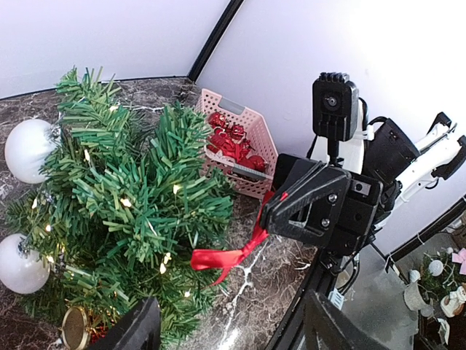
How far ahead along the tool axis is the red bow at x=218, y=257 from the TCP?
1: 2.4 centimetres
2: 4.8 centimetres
2
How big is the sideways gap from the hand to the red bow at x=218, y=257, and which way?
left: 0.7 centimetres
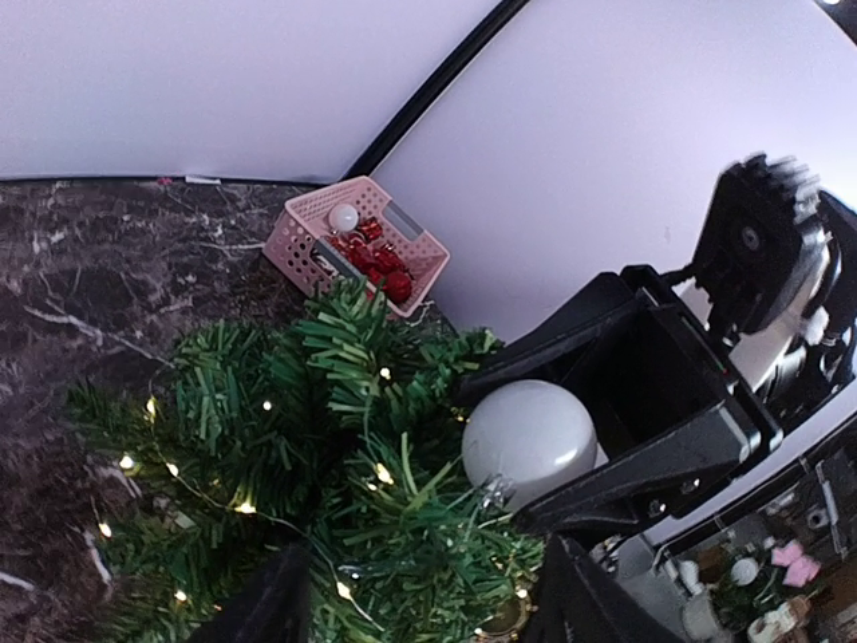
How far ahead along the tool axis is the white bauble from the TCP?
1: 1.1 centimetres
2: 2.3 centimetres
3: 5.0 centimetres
3
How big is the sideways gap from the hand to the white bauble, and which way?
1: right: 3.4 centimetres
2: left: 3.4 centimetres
1
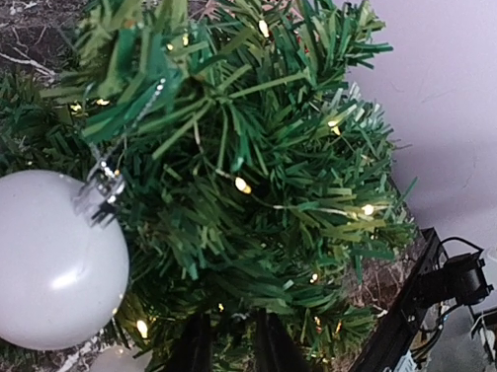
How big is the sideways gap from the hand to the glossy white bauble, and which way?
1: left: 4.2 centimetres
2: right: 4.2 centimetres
1
